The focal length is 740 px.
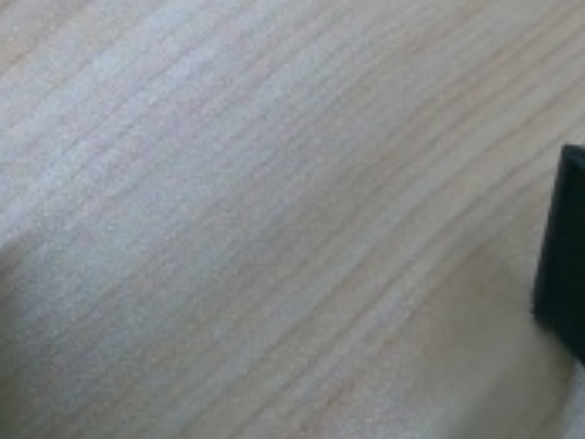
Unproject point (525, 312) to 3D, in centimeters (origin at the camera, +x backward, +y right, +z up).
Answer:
(-10.6, 3.1, -1.3)

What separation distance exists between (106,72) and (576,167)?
0.225 feet

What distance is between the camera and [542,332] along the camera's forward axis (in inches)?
4.13

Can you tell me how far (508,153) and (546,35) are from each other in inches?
0.97

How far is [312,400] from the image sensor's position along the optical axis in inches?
3.83

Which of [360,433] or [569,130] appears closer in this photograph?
[360,433]

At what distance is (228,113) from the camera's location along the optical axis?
11.3 cm

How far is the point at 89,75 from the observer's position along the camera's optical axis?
0.11 metres

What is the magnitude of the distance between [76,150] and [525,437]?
7.3 centimetres

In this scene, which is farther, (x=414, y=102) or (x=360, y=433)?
(x=414, y=102)

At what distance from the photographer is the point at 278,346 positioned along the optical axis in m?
0.10

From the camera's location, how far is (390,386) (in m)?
0.10

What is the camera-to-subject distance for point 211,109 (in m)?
0.11

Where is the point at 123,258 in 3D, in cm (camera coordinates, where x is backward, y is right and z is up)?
(-10.2, -2.4, -0.5)

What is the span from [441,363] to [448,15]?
58mm

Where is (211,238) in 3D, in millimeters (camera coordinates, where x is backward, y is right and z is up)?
(-104, -12, -3)

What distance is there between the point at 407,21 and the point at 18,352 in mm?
80

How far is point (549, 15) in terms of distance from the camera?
0.418 feet

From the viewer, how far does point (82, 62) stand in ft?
0.37

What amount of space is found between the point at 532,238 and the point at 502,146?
0.049ft
